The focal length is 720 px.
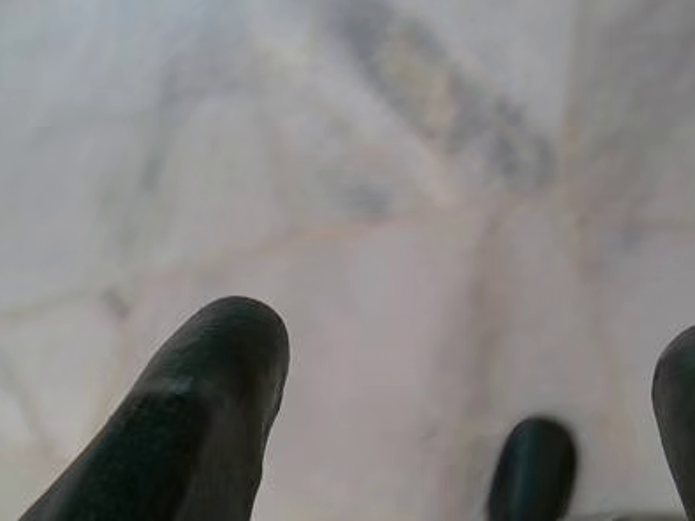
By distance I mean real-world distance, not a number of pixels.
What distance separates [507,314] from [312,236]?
0.194 meters

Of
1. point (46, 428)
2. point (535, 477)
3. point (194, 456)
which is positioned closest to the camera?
point (194, 456)

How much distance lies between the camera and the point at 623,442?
23.91 inches

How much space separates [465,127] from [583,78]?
120mm

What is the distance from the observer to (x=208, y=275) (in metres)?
0.678

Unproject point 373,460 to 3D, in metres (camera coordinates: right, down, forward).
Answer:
(0.024, 0.181, 0.632)

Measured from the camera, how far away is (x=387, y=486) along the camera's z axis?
62.7 centimetres

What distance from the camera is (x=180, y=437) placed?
0.066 meters

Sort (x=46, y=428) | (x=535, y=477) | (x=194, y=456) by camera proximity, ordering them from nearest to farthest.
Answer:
1. (x=194, y=456)
2. (x=535, y=477)
3. (x=46, y=428)

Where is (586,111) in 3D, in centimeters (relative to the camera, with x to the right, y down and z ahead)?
(22.4, -13.9, 65.9)

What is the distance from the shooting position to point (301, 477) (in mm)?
638

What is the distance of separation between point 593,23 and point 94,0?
50.5 cm

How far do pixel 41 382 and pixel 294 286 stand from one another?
25.2cm

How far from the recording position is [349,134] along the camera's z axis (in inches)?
27.13

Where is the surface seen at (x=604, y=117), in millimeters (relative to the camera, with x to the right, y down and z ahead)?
(240, -134, 656)

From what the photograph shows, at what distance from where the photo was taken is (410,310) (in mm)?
648

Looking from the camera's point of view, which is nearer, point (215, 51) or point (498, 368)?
point (498, 368)

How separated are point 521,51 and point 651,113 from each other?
0.444 feet

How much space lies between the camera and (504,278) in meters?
0.645

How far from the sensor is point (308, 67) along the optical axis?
0.705 meters

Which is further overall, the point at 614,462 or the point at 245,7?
the point at 245,7

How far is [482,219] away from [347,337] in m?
0.166

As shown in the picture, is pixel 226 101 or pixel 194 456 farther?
pixel 226 101
